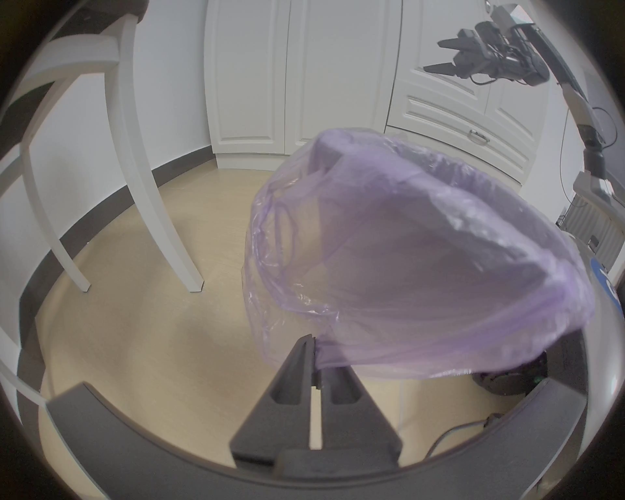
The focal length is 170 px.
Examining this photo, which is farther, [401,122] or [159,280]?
[401,122]

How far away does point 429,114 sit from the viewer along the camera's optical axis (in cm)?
43.4

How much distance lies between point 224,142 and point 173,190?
327 mm

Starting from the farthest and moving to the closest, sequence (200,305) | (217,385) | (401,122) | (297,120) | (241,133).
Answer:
1. (241,133)
2. (297,120)
3. (401,122)
4. (200,305)
5. (217,385)

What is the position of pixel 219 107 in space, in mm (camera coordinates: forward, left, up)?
(549, 407, 639)

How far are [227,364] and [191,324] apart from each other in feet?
0.296

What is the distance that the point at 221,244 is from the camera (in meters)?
0.358

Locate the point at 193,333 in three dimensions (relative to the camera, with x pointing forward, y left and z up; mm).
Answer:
(209, 179, -125)

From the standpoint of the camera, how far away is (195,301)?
0.249 meters

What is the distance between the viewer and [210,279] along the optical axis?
0.286 m

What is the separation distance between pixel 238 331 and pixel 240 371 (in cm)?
5.9

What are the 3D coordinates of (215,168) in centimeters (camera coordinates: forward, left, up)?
(77.3, 51.1, 44.1)

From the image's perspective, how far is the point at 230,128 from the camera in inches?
24.16

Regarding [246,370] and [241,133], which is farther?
[241,133]

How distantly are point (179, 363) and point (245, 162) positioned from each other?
0.826 meters

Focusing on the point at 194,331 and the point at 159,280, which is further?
the point at 159,280

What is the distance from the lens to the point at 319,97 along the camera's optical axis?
0.490 m

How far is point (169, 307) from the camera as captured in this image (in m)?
0.230

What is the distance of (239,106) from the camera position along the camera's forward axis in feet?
1.780

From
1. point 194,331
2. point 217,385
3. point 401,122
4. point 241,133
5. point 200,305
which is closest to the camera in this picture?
point 217,385

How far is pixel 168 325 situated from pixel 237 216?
0.320 m

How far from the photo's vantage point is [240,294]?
0.893 ft

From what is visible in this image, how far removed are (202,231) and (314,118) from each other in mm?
570
